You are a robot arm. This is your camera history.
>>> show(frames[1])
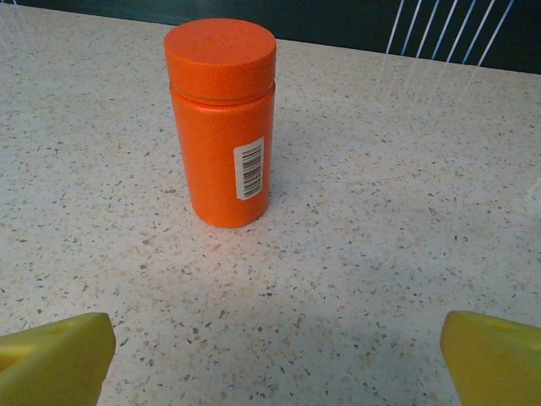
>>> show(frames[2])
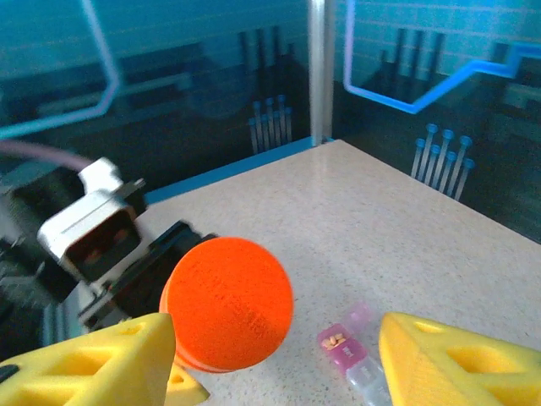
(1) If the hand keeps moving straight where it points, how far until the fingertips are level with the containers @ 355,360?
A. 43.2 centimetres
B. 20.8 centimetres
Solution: B. 20.8 centimetres
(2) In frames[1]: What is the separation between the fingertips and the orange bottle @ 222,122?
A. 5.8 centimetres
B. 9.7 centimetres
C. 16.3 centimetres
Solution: B. 9.7 centimetres
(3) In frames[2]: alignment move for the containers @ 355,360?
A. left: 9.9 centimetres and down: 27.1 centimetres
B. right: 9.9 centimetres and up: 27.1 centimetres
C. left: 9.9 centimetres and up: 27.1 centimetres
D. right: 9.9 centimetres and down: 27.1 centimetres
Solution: D. right: 9.9 centimetres and down: 27.1 centimetres
